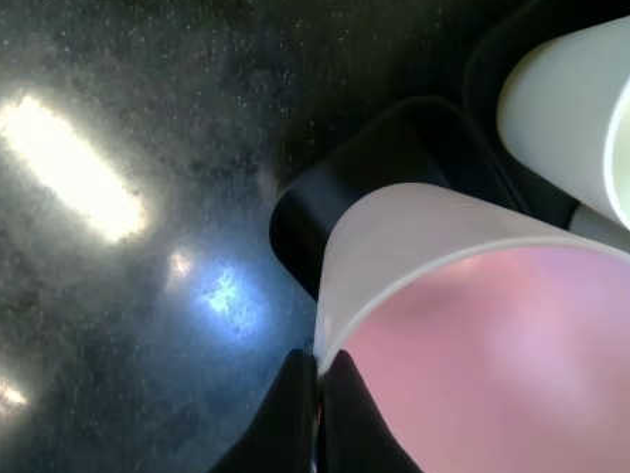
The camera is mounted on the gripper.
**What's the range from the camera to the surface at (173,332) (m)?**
0.220 m

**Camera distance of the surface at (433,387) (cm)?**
13.9 cm

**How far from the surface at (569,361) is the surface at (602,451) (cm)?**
2.2 cm

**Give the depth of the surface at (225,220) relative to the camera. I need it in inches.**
8.1 in

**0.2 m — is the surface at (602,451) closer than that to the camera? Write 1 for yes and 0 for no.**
1

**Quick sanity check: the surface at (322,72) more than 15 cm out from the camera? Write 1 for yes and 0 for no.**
1

